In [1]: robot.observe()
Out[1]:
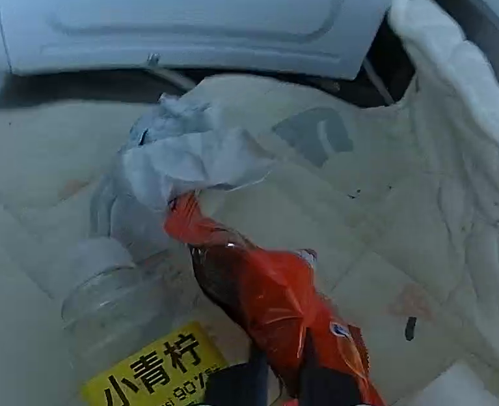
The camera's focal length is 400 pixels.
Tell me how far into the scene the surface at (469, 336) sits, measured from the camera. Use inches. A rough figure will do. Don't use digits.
seven inches

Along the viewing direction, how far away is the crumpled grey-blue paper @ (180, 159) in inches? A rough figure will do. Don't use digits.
six inches

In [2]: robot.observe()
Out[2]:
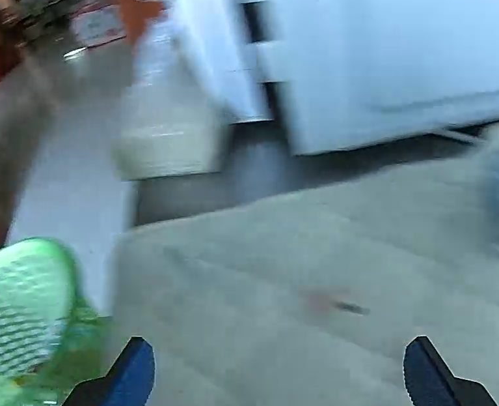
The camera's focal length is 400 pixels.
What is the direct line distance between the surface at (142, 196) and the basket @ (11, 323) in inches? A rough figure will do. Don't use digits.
fourteen inches

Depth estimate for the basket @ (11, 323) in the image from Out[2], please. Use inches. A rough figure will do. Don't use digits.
twenty-one inches

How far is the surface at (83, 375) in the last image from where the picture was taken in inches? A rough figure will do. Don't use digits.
sixteen inches

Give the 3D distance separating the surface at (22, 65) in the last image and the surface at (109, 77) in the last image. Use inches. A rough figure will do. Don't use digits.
one hundred two inches

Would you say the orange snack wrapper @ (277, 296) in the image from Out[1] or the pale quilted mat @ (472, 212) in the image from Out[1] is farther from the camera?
the pale quilted mat

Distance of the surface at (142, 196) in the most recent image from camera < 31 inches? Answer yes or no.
yes

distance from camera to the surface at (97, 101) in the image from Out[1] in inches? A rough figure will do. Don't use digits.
ten inches

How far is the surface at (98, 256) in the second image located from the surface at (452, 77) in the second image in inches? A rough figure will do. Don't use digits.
fifty-seven inches

